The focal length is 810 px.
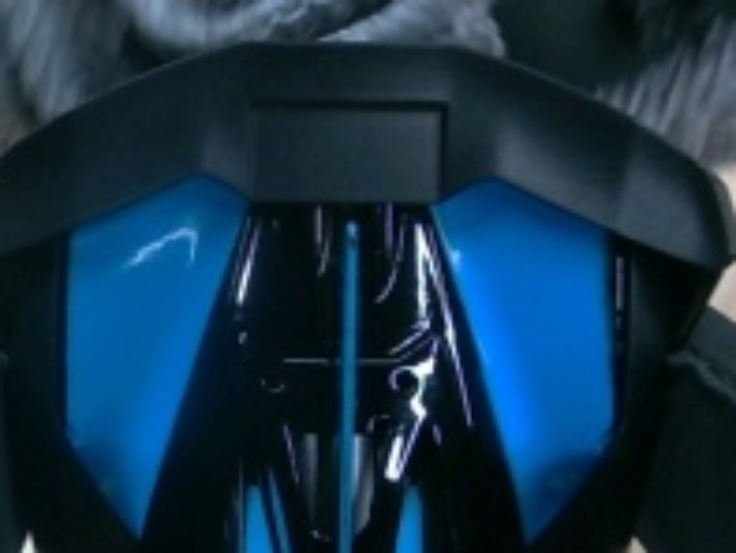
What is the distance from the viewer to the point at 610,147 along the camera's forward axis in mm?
76

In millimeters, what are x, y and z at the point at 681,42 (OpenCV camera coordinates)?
(39, -29, 109)

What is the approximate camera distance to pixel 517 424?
7.7cm

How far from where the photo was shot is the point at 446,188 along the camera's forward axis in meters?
0.073

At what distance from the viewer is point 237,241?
74 mm

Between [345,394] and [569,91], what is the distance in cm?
3.3

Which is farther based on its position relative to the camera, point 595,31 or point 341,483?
point 595,31

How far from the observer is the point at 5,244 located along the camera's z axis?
0.072m

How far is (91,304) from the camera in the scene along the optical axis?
7.3 cm

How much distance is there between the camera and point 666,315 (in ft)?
0.271

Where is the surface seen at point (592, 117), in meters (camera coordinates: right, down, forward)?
(0.019, -0.014, 0.075)

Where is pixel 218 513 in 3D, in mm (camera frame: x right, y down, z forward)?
(-14, 22, 74)

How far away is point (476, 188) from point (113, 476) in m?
0.043

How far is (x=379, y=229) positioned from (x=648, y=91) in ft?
0.179

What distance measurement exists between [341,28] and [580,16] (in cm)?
3.0

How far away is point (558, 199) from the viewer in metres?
0.075

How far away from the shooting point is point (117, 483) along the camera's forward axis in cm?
7.3

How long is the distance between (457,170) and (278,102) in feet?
0.055

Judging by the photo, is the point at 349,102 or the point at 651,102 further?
the point at 651,102

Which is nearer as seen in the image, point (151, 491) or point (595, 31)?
point (151, 491)
